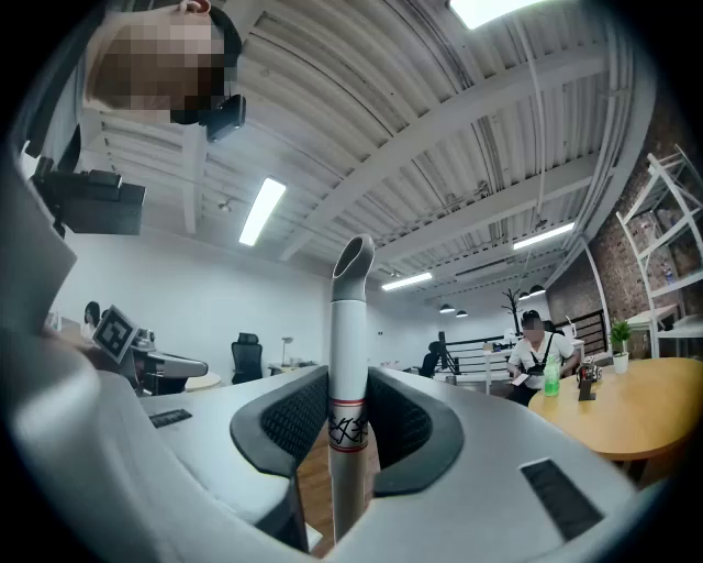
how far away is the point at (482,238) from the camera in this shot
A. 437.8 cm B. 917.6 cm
A
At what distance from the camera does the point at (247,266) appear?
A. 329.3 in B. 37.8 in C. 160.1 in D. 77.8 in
C
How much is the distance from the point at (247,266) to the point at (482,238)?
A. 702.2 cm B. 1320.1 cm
A
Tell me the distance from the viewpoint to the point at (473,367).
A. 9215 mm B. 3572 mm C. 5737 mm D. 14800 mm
C
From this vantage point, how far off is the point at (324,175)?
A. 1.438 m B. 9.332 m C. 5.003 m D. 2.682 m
D
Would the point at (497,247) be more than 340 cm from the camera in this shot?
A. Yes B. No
A
